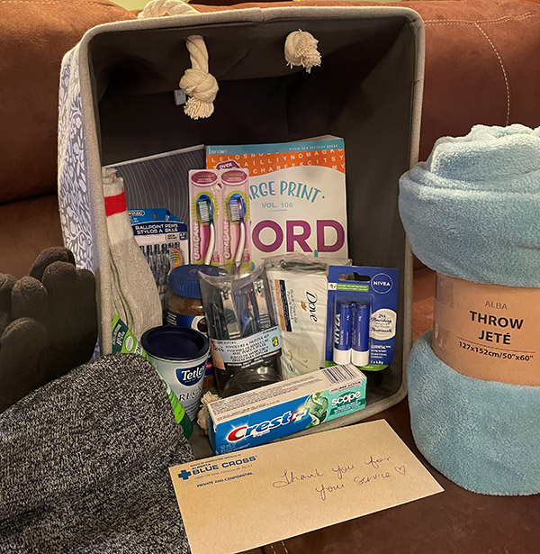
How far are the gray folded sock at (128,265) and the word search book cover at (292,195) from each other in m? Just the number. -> 0.28
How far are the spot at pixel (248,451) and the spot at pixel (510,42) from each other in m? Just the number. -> 0.90
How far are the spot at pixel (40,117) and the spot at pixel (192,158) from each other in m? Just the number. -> 0.21
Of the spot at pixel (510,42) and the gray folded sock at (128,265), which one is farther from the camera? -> spot at pixel (510,42)
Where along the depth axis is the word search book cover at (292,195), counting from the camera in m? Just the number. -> 1.26
